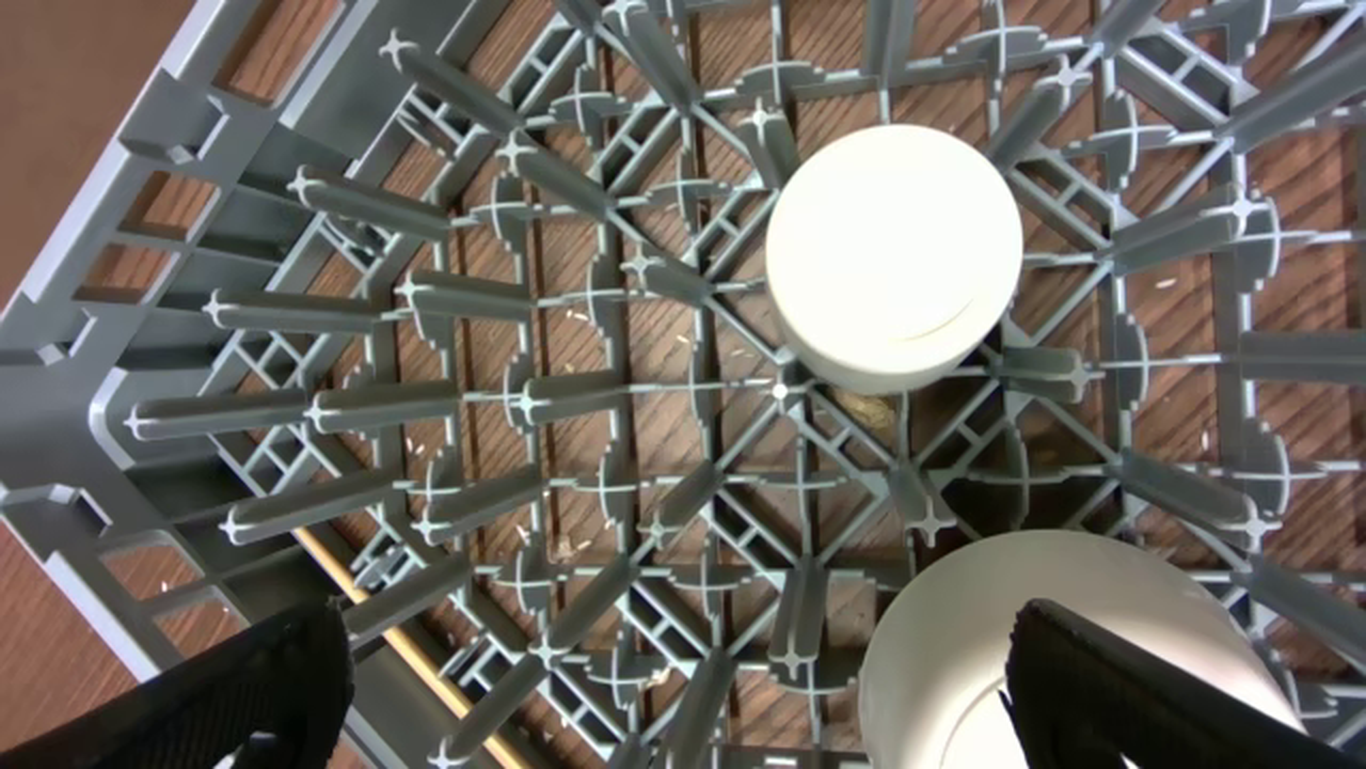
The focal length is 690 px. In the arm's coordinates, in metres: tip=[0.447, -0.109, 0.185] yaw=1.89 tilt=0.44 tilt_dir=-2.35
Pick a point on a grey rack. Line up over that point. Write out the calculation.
Grey rack: pixel (135, 466)
Spot straight below the gripper: (775, 453)
Gap right in the picture ≈ -0.268 m
Gap up in the picture ≈ -0.010 m
Picture right, in the arm's axes = (cos(yaw), sin(yaw)) = (cos(1.89), sin(1.89)) = (-0.314, 0.949)
Picture up, in the arm's axes = (-sin(yaw), cos(yaw)) = (-0.949, -0.314)
Move = gap right × picture right + gap up × picture up = -0.268 × (-0.314, 0.949) + (-0.010) × (-0.949, -0.314) = (0.094, -0.251) m
Target = tip + move = (0.447, -0.109) + (0.094, -0.251) = (0.541, -0.360) m
Length of the move = √(0.094² + (-0.251)²) = 0.268 m
Lined up to begin with (within 0.02 m)? 0.268 ≥ 0.02, so no
